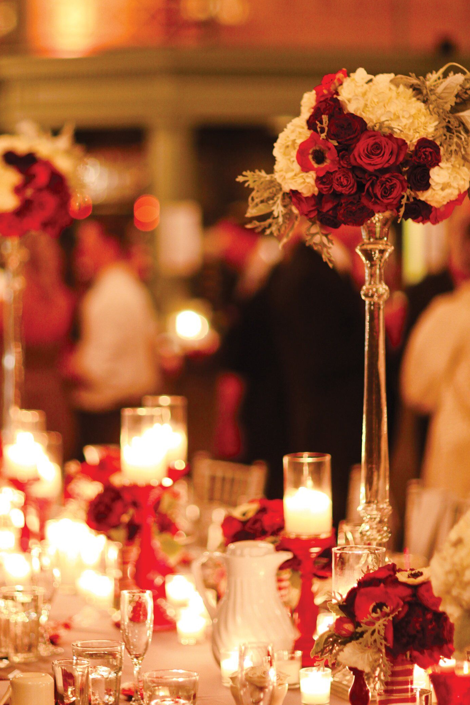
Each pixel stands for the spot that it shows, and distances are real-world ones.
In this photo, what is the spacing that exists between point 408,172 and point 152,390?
8.46m

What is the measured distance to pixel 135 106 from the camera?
16.7 m

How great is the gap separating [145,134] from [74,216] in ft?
35.8

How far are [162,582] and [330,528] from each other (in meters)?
0.90

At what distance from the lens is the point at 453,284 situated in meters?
8.67

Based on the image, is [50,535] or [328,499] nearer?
[328,499]

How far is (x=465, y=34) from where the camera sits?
733 inches

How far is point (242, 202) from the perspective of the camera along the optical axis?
18015 mm

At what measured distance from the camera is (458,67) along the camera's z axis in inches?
175

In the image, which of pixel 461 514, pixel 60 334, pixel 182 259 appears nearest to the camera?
pixel 461 514

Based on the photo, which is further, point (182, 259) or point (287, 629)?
point (182, 259)

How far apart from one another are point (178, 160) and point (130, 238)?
125 centimetres

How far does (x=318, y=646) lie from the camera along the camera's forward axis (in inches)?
142

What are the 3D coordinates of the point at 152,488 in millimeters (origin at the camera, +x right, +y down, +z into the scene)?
(-185, 305, 5329)

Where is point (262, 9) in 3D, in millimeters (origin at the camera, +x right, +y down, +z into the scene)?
(210, -2639, 18296)

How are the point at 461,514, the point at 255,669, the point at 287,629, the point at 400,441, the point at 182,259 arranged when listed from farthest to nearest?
the point at 182,259, the point at 400,441, the point at 461,514, the point at 287,629, the point at 255,669

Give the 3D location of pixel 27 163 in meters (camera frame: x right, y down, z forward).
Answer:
(-0.66, -0.60, 7.55)

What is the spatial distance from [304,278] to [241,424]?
1665mm

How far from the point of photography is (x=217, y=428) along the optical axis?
45.2 ft

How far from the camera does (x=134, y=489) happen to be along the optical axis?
530 centimetres

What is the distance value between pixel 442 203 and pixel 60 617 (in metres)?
1.56

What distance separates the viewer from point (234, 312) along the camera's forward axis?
10.9 m
